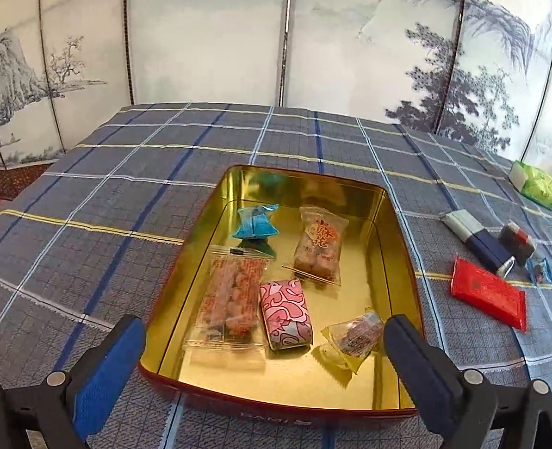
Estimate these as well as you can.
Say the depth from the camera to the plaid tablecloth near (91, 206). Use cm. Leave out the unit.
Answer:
31.1
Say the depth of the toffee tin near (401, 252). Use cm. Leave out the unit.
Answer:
23.0
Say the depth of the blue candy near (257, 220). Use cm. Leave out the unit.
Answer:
27.5
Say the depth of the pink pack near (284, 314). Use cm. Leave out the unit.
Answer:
19.4
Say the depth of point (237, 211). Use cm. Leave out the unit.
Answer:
30.1
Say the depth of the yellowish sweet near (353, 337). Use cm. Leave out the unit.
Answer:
19.0
